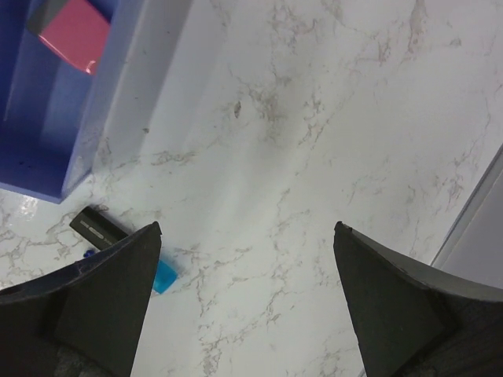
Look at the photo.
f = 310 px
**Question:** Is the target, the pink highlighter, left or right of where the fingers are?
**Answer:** left

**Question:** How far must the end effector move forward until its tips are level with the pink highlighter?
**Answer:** approx. 142 millimetres

